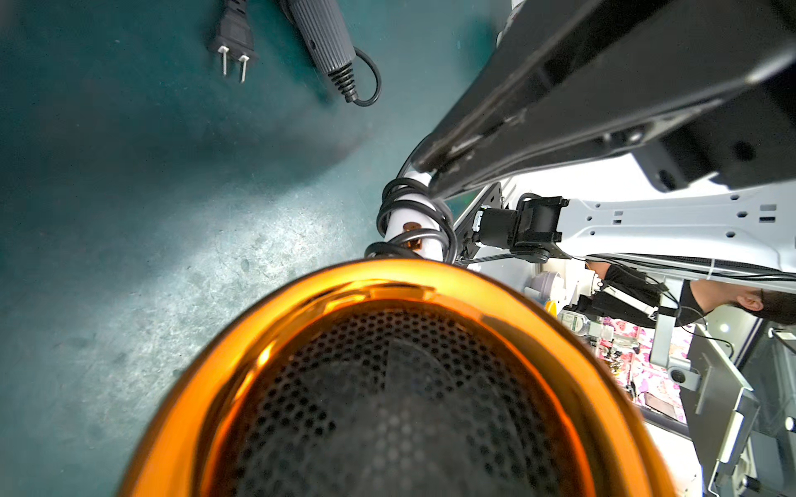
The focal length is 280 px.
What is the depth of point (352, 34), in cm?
25.7
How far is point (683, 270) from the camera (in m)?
0.454
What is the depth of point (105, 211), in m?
0.156
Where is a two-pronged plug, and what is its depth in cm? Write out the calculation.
Location: (233, 42)
Endpoints: (210, 45), (252, 38)
Apparent size = √((252 - 210)² + (45 - 38)²) = 43 px
True size ≈ 2.7 cm
Depth = focal length × true size / apparent size = 280 × 2.7 / 43 = 17.6 cm
